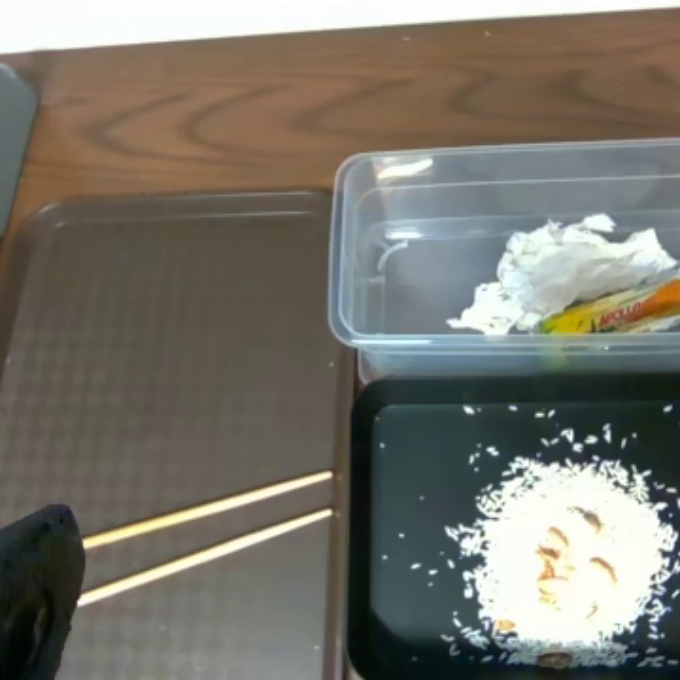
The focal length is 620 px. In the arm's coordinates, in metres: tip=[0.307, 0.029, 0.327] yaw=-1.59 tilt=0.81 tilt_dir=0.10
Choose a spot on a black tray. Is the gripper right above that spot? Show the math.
Black tray: pixel (416, 484)
Where the gripper would land: (439, 574)
Offset right in the image ≈ -0.014 m
Offset up in the image ≈ 0.058 m
Image right, in the arm's axes = (cos(yaw), sin(yaw)) = (cos(-1.59), sin(-1.59)) = (-0.019, -1.000)
Image up, in the arm's axes = (-sin(yaw), cos(yaw)) = (1.000, -0.019)
Move = offset right × image right + offset up × image up = -0.014 × (-0.019, -1.000) + 0.058 × (1.000, -0.019) = (0.058, 0.013) m
New position = tip + move = (0.307, 0.029) + (0.058, 0.013) = (0.365, 0.042) m
Length of the move = √(0.058² + 0.013²) = 0.059 m
Lined up (within 0.02 m)? 0.059 ≥ 0.02, so no
